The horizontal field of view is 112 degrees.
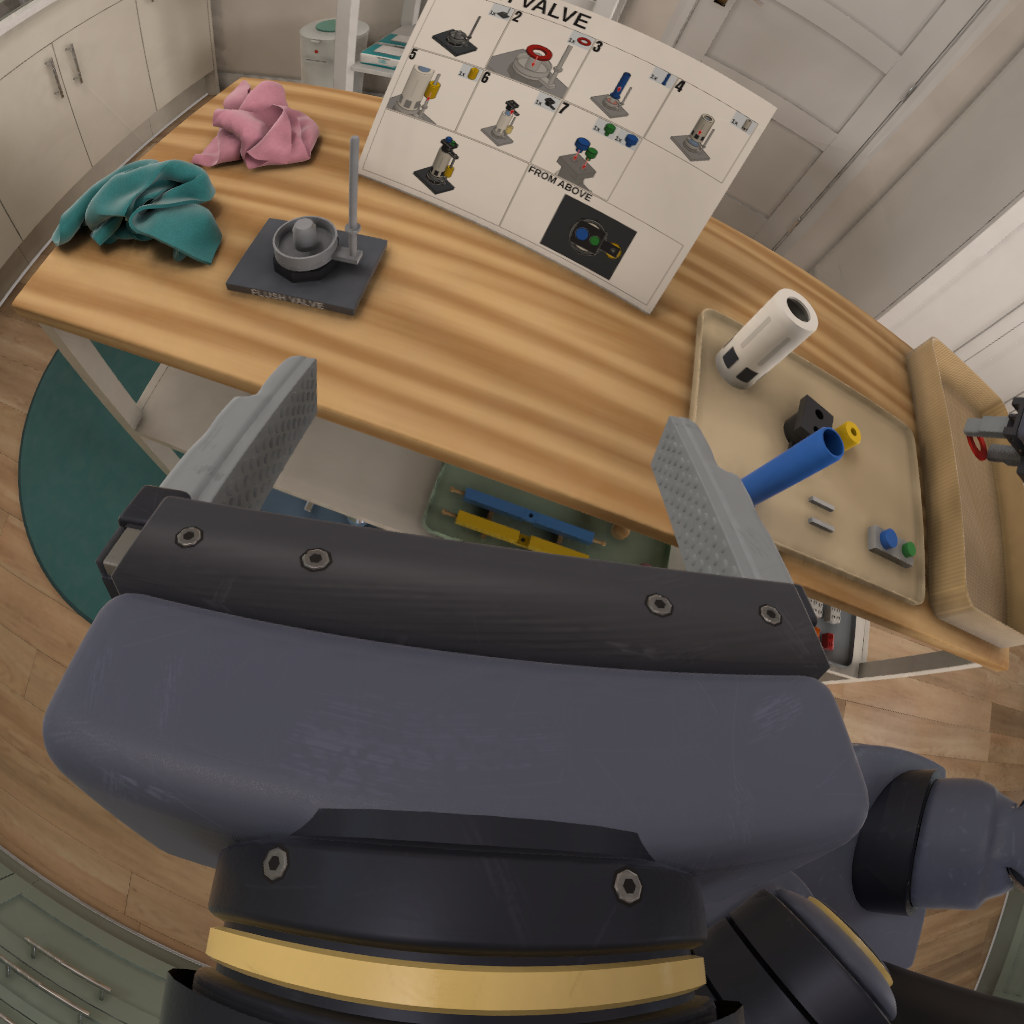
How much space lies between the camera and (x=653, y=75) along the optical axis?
419mm

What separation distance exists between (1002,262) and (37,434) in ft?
9.61

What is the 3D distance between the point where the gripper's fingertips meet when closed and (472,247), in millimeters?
489

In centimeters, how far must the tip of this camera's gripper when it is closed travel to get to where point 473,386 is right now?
35.4

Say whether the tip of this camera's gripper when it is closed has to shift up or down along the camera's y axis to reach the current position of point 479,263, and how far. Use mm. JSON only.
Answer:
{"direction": "up", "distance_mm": 253}

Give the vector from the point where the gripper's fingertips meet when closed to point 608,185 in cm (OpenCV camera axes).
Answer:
(11.6, -33.7, 34.8)

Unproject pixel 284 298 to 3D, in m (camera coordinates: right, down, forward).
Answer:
(-0.235, -0.220, 0.477)

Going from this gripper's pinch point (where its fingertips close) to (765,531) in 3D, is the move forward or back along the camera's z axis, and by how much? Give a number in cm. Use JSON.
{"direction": "back", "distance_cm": 4.1}

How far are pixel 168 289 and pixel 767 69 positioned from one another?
1965mm

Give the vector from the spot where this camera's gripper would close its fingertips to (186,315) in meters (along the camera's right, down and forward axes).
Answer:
(-0.336, -0.175, 0.293)

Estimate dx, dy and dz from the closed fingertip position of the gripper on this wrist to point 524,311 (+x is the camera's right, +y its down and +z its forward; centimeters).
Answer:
(2.0, -18.8, 38.6)

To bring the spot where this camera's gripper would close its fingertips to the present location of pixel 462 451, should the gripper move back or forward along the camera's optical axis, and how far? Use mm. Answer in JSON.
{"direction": "forward", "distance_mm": 317}

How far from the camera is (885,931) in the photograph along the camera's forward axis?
0.33 metres

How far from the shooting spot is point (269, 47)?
4.777 feet

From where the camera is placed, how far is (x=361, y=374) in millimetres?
478

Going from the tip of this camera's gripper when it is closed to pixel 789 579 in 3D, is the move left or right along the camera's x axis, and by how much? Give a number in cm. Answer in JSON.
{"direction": "right", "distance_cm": 6.9}

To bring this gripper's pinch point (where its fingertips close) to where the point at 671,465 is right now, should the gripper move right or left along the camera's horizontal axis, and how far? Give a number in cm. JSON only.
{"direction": "right", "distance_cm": 5.5}

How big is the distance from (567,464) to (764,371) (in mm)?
270

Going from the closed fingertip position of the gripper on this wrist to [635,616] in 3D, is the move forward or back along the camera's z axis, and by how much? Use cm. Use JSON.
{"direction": "back", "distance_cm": 8.7}

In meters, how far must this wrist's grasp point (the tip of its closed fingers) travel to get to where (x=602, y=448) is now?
0.37
